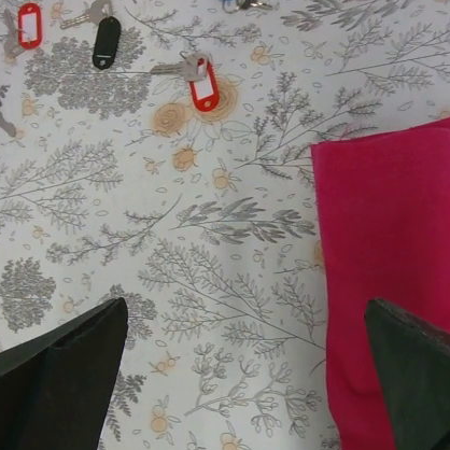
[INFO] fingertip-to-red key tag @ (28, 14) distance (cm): 40.7
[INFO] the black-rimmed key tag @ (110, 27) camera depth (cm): 37.4
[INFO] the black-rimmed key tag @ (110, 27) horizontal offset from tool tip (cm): 12.5 left
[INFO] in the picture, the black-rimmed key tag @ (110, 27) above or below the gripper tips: above
